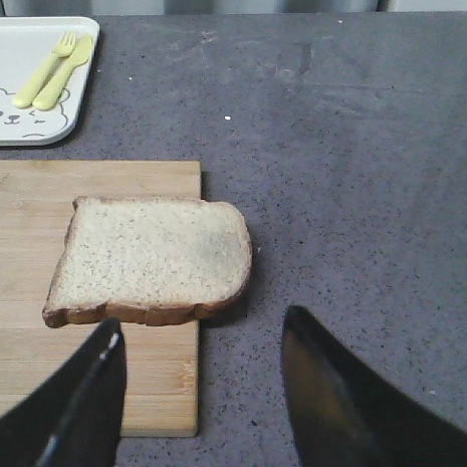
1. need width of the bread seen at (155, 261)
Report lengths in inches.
Maybe 5.4 inches.
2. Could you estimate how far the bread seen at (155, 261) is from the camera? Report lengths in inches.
Around 13.9 inches.
